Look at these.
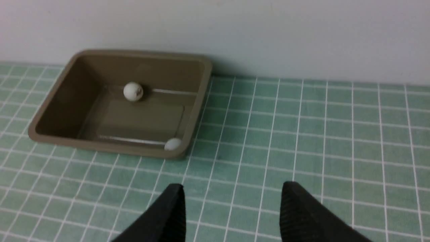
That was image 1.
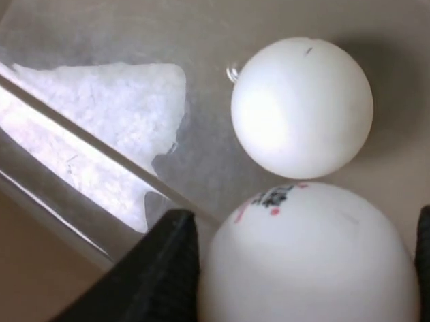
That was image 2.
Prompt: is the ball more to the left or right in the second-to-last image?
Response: left

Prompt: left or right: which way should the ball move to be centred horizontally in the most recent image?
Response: left

